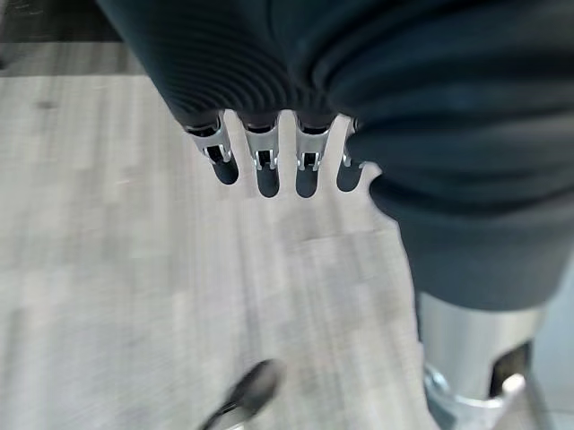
(1) Please report the distance between the lens and the surface at (279, 62). Measure in millimeters.
Solution: 63
(2) The surface at (340, 357) — depth? Measure in millimeters.
Solution: 584
(3) In this picture, how far from the camera is the surface at (272, 244)? Measure in millimeters.
Solution: 647
(4) Let me know the depth of the surface at (173, 294). Measure in millimeters.
Solution: 566
(5) I need the actual distance from the surface at (340, 357) to the surface at (279, 62), not the on-screen one. Measure in millimeters.
Solution: 610
(6) How far does the camera sit from the surface at (279, 378)? Measure in millimeters.
Solution: 547
(7) the camera and the surface at (61, 218) more than 360 mm apart? Return a boolean.
Solution: True
